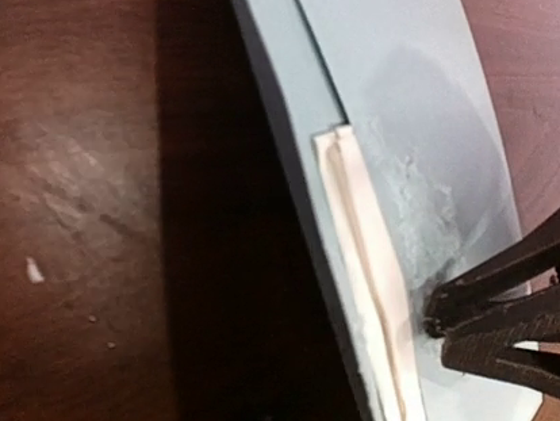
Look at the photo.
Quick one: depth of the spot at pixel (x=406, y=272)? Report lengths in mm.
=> 123 mm.
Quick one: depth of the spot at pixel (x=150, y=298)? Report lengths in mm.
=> 84 mm.
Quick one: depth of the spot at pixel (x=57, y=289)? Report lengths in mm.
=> 74 mm.
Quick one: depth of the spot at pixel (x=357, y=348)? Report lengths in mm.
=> 110 mm.
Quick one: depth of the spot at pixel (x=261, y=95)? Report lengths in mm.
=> 103 mm.
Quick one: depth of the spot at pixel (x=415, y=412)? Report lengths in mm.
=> 124 mm.
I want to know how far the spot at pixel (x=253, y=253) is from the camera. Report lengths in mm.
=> 100 mm.
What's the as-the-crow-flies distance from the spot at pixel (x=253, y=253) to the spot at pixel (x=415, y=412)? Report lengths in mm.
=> 74 mm.
